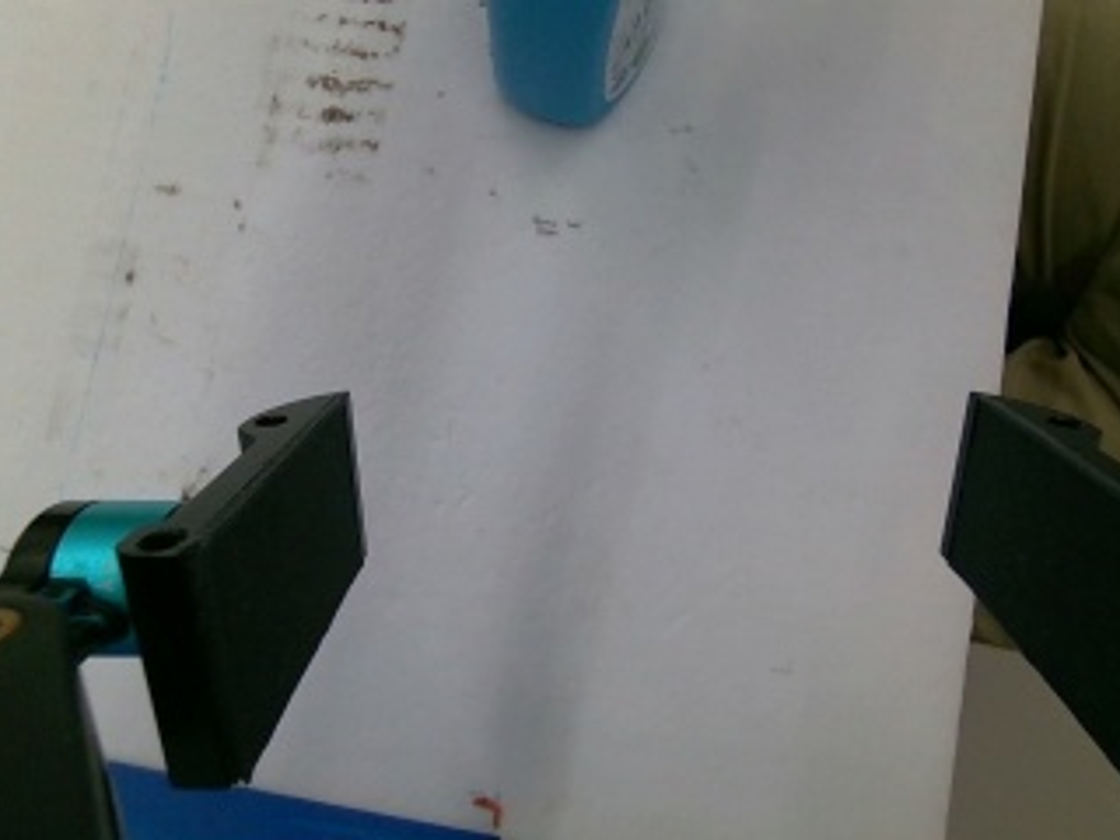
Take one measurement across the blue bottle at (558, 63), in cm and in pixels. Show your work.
Actual span ≈ 4.9 cm
Edges: (495, 63), (642, 63)
Apparent span = 642 − 495 = 147 px
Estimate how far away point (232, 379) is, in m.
0.247
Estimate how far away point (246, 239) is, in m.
0.252
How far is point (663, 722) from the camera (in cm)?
24.3
